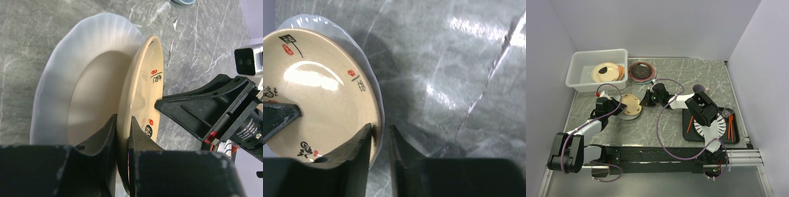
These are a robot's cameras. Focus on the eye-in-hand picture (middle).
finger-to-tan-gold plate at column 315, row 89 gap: 7.8 cm
